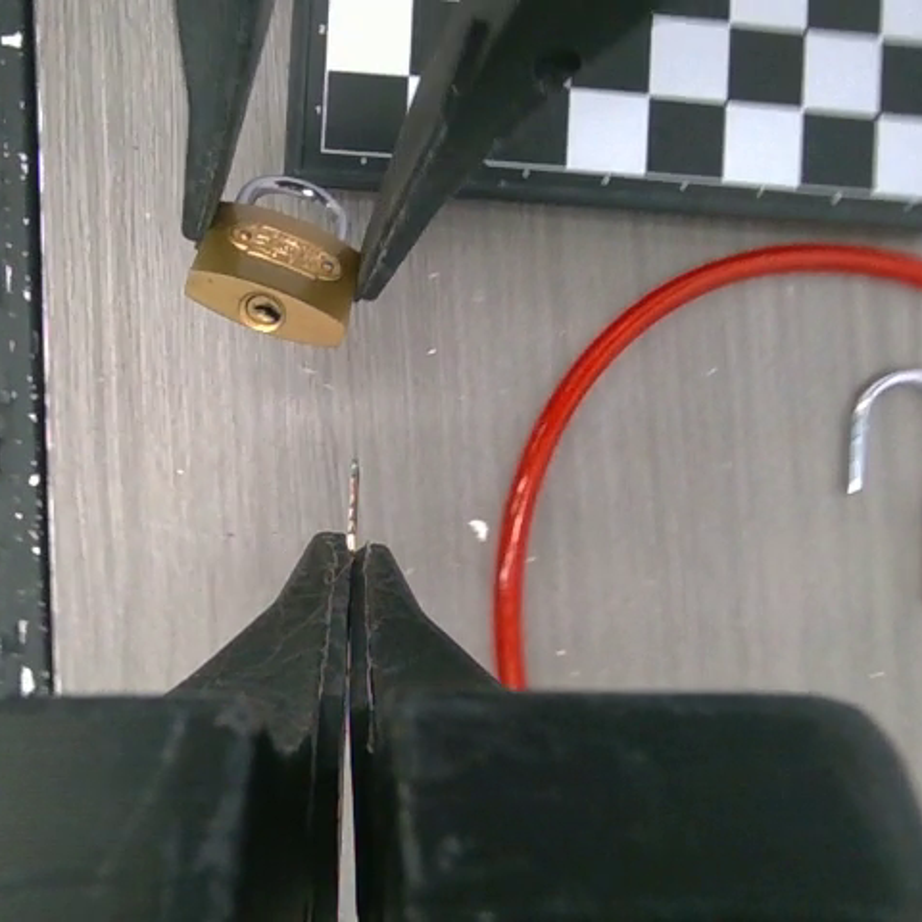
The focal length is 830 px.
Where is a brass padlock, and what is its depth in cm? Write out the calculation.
Pixel: (275, 267)
Opposite edges: (207, 231), (357, 281)
Size in the image = √((357 - 207)² + (281 - 231)²) = 158 px
Real size ≈ 3.6 cm
Depth = focal length · real size / size in the image = 830 · 3.6 / 158 = 18.9 cm
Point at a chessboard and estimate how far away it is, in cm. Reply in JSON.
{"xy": [773, 106], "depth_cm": 36.8}
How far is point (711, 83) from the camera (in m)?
0.37
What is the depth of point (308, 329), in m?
0.19
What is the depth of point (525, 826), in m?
0.03
